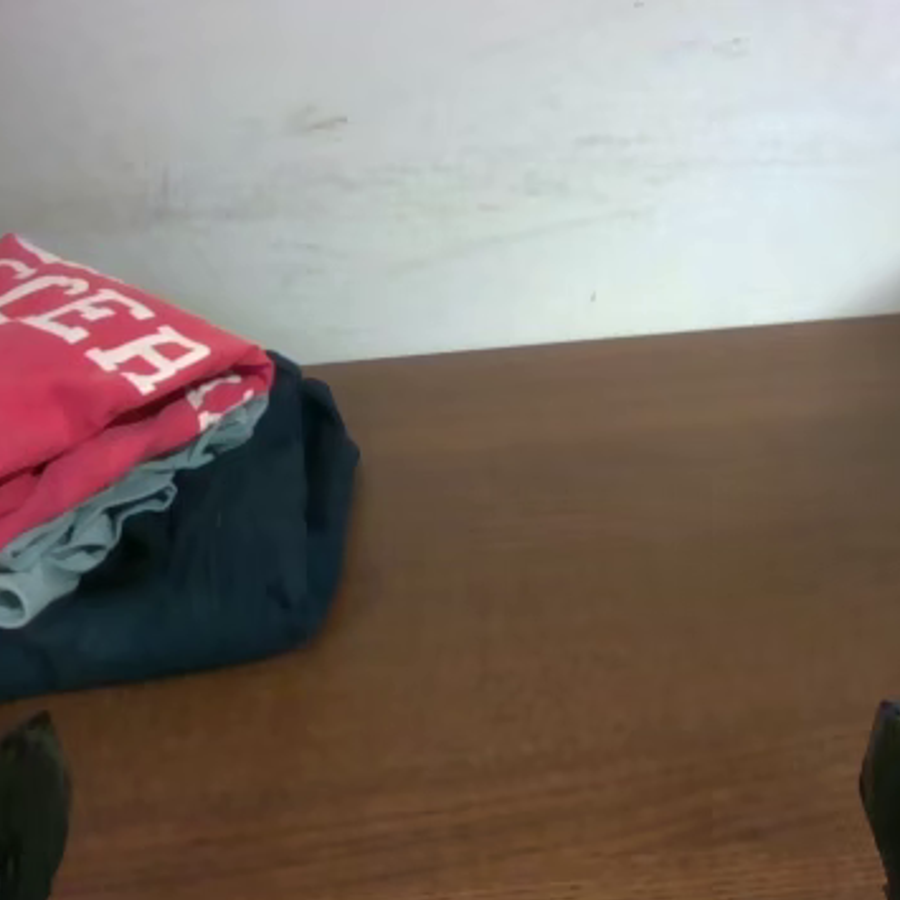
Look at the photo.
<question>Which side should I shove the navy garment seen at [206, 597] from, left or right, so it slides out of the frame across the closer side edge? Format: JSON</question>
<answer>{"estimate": "right"}</answer>
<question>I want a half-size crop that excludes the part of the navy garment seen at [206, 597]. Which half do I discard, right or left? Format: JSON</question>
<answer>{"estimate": "left"}</answer>
